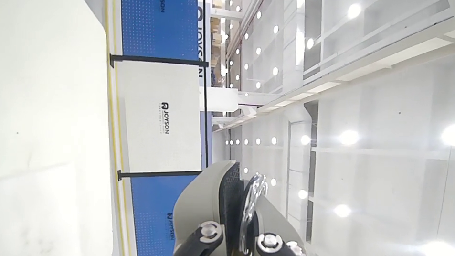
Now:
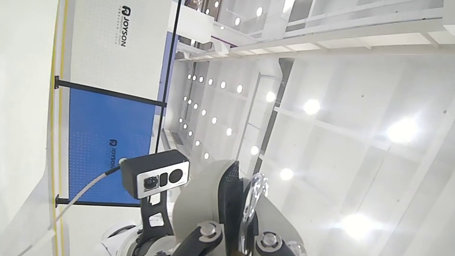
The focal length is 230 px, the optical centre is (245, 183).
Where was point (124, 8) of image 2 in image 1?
[163, 104]
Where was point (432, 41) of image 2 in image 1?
[453, 40]
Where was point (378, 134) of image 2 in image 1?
[431, 145]
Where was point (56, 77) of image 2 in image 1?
[118, 171]
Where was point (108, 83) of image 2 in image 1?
[160, 166]
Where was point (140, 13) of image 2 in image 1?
[176, 104]
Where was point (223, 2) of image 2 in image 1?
[242, 73]
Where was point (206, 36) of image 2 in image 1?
[234, 105]
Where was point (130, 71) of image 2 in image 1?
[175, 152]
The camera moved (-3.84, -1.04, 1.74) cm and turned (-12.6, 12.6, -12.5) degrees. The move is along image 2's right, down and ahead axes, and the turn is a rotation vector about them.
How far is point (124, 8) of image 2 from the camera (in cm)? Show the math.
Same point in image 1: (163, 104)
Lens distortion: too large to triangulate
Depth ≈ 219.4 cm
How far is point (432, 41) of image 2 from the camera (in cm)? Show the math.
Same point in image 1: (453, 40)
Lens distortion: too large to triangulate
Depth ≈ 365.7 cm
